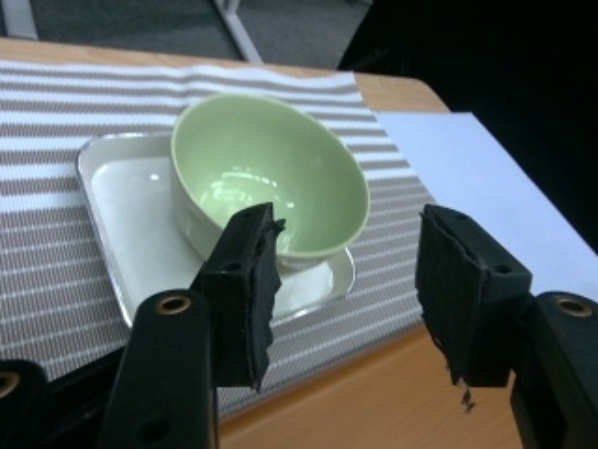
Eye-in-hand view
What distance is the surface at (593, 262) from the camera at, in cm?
47.5

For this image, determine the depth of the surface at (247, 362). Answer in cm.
7.9

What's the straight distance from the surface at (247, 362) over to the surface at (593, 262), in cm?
53.9

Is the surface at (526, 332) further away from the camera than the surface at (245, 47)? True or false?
false

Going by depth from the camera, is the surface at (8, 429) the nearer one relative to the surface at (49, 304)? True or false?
true

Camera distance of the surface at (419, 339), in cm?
28.2

